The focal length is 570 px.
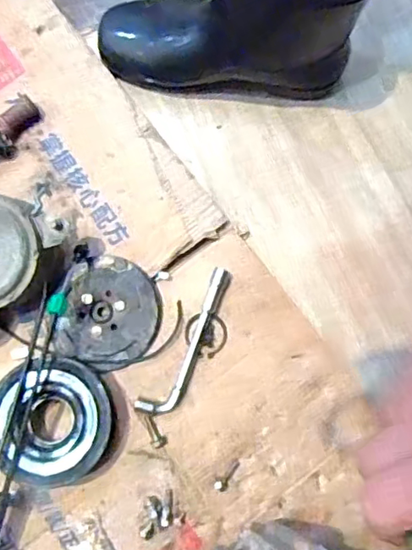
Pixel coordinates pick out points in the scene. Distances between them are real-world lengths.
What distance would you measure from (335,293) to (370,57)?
26.4 centimetres

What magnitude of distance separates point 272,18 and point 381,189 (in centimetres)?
20.3

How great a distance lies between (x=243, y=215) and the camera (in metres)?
0.559

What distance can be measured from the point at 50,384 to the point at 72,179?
0.197 m

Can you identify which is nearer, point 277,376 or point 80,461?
point 80,461

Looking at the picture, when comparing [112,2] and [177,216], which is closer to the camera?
[177,216]

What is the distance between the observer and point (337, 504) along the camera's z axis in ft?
1.653

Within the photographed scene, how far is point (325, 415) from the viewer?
0.516 meters

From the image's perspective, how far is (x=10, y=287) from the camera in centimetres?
46.2

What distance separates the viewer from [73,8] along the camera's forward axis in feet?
1.964

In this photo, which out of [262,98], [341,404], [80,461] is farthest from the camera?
[262,98]

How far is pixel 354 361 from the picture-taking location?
20.78 inches

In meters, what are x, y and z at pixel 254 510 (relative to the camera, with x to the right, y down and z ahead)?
(0.042, 0.204, 0.502)

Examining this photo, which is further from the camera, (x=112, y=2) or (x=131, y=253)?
(x=112, y=2)

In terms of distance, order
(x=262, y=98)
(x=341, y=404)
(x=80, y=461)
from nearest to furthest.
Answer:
(x=80, y=461)
(x=341, y=404)
(x=262, y=98)

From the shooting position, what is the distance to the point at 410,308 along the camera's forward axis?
21.52 inches

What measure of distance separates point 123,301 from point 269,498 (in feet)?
0.705

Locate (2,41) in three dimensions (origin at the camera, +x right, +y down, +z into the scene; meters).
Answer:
(-0.208, -0.239, 0.565)

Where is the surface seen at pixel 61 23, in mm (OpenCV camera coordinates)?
(-146, -254, 560)

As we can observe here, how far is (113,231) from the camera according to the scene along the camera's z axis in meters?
0.538

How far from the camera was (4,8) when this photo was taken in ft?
1.860

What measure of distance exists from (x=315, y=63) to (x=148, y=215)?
21.0 centimetres

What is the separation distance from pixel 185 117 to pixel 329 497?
0.385m
